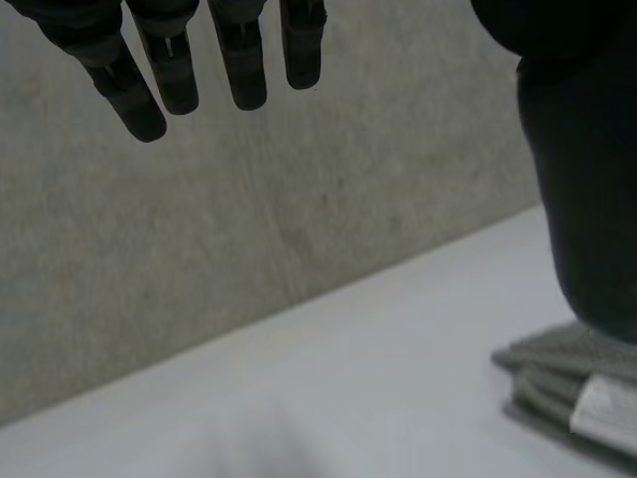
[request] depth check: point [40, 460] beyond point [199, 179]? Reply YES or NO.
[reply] NO
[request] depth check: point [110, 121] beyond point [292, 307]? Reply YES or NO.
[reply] NO
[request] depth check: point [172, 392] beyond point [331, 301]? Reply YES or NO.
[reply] NO
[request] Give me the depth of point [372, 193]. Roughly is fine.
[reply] 725 millimeters
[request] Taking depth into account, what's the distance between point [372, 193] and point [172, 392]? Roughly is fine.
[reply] 437 millimeters
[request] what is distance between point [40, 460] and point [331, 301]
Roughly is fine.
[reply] 404 millimeters
